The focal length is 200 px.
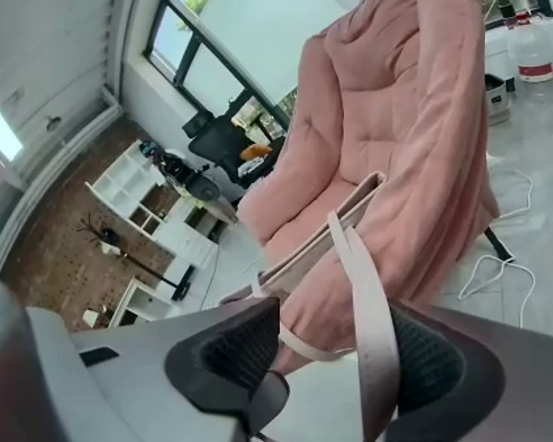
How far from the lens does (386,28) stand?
0.831ft

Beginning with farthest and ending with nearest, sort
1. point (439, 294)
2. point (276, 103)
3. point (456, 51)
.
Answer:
point (276, 103) → point (439, 294) → point (456, 51)

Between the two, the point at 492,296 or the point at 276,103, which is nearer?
the point at 492,296

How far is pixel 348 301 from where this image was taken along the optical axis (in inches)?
7.40

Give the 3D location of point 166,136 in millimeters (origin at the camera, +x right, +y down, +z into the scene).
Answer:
(-1729, -1234, 2834)

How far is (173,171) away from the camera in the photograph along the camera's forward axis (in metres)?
2.398

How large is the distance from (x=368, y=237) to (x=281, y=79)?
212.4 cm

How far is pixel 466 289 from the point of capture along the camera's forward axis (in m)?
0.465

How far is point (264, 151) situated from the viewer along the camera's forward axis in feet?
5.465

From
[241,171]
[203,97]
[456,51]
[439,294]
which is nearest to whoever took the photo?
[456,51]

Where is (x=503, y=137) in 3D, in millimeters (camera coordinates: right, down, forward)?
(1166, -433, 549)

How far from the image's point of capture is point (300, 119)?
0.644 meters

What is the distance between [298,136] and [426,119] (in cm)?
53.2

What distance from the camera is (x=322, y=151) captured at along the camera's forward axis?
0.627 m

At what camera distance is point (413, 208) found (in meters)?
0.169

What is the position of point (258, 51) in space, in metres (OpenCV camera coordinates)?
(-0.269, -1.634, 1.594)

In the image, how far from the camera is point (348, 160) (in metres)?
0.585

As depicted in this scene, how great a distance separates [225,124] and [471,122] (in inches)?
83.82

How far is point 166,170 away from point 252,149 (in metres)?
1.345

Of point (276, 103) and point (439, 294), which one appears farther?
point (276, 103)

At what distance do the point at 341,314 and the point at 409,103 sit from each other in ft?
1.310

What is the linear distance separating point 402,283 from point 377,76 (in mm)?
482

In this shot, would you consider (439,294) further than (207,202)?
No
